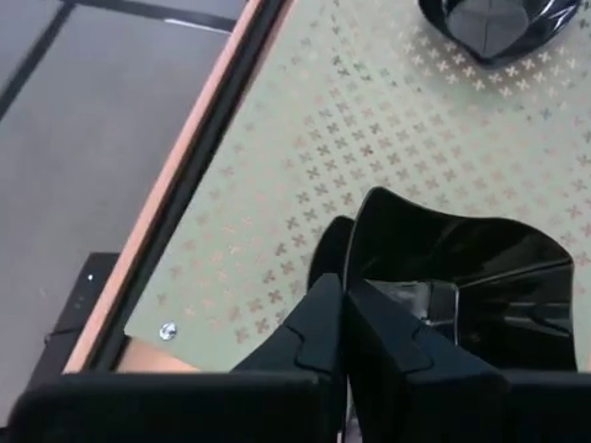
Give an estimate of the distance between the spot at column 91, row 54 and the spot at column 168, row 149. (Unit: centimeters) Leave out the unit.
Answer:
63.6
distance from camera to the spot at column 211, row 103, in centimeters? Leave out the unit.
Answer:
40.6
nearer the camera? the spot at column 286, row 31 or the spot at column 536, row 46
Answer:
spot at column 536, row 46
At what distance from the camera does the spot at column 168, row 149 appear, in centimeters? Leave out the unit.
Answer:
149.1
